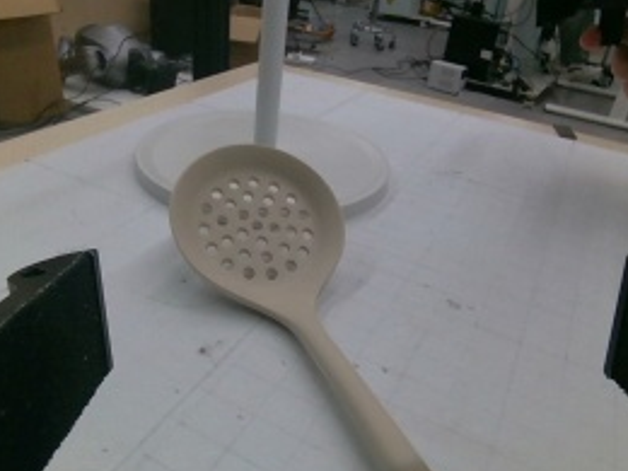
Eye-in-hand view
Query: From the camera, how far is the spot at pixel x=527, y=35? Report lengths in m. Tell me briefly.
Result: Around 3.54 m.
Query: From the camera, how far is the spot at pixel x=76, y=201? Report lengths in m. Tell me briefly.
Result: Around 0.37 m.
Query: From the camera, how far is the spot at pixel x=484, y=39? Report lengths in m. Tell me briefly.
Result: Around 3.34 m.
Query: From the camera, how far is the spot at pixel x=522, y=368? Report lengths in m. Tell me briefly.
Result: Around 0.27 m.
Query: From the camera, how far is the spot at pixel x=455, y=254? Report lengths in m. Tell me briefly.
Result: Around 0.36 m.
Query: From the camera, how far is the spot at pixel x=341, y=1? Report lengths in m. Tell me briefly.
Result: Around 4.41 m.
